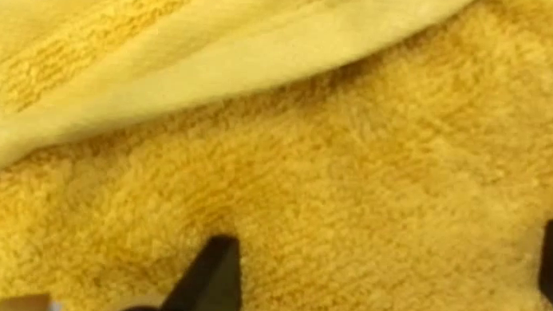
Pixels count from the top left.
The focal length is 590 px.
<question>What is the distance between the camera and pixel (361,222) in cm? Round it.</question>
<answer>15 cm.</answer>
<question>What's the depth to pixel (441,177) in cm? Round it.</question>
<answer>15 cm.</answer>
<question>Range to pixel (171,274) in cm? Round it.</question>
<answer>15 cm.</answer>
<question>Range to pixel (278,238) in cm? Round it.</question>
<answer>15 cm.</answer>
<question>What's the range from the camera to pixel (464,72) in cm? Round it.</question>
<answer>15 cm.</answer>
